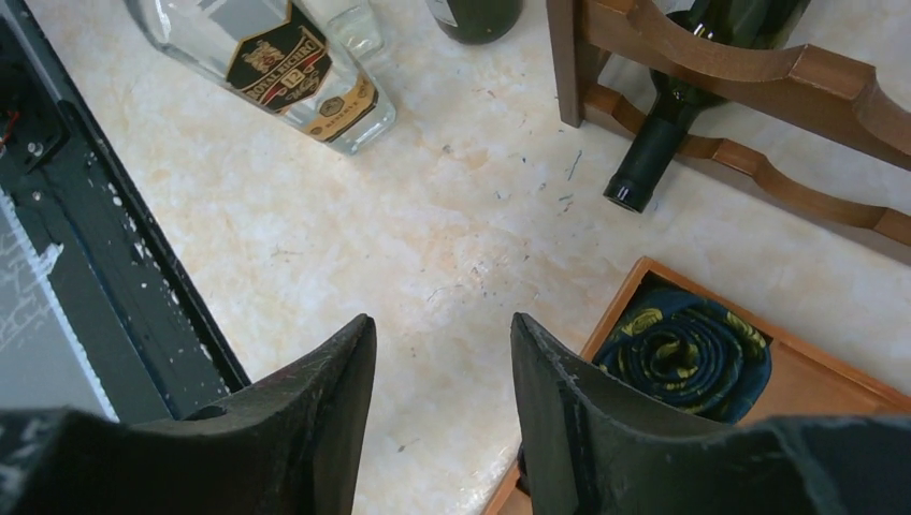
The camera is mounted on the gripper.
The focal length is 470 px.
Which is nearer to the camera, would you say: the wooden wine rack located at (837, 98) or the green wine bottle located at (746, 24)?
the wooden wine rack
